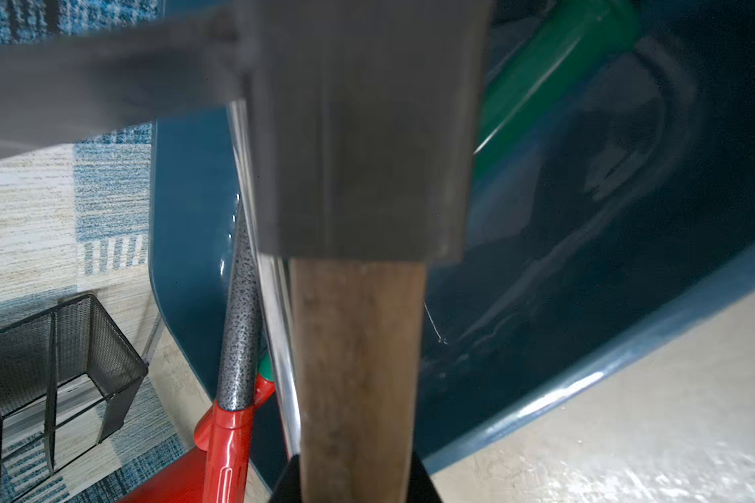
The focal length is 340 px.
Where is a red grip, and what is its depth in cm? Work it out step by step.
Pixel: (229, 448)
Edges: (204, 487), (244, 492)
Size in the image = sqrt((244 - 204)**2 + (492 - 487)**2) = 40 px
Physical size ~ 2.6 cm
Depth = focal length * physical size / size in the image = 340 * 2.6 / 40 = 22.1 cm
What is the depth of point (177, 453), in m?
0.760
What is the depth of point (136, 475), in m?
0.704
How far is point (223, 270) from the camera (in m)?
0.337
